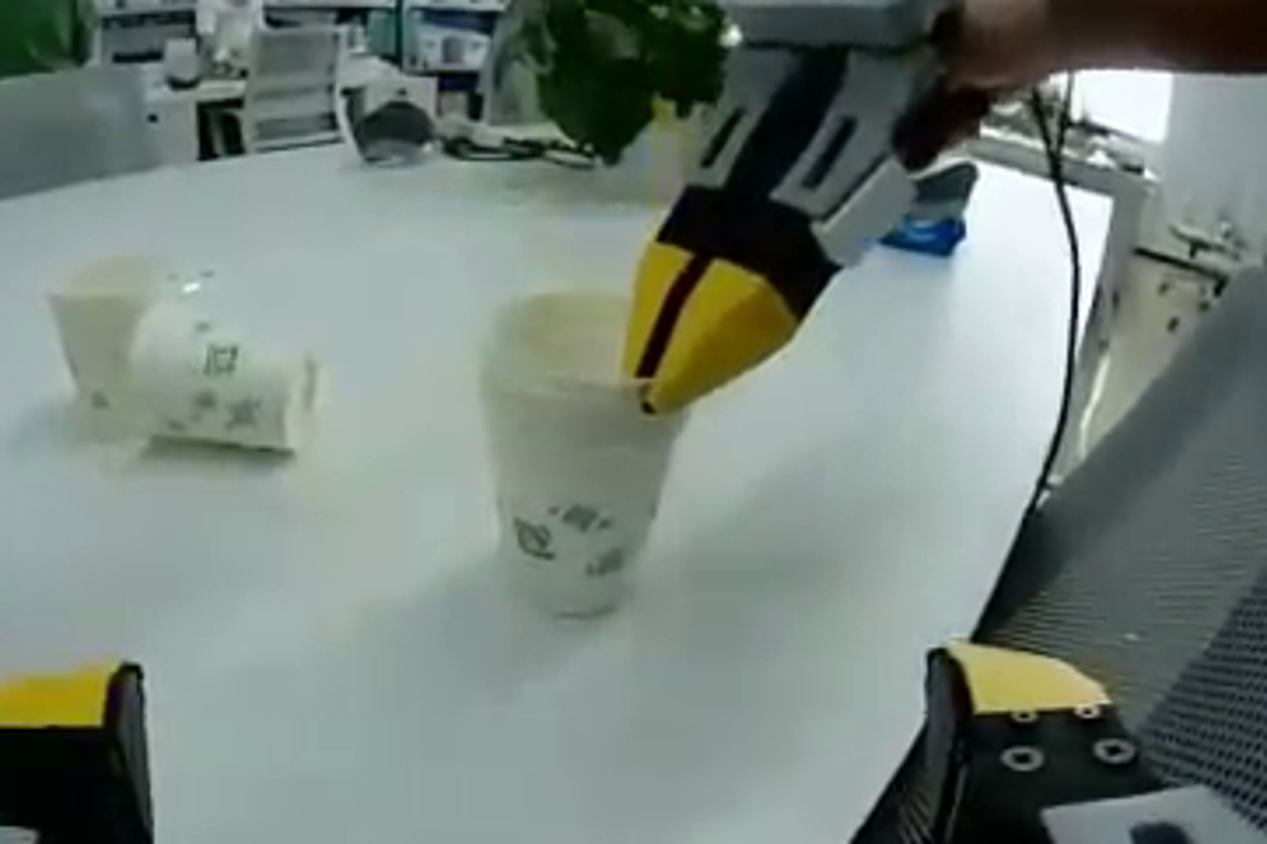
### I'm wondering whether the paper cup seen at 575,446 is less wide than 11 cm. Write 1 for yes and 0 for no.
1

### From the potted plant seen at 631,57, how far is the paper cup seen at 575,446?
67.8 cm

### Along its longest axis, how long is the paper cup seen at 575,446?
11.8 cm

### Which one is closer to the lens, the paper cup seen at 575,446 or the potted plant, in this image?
the paper cup

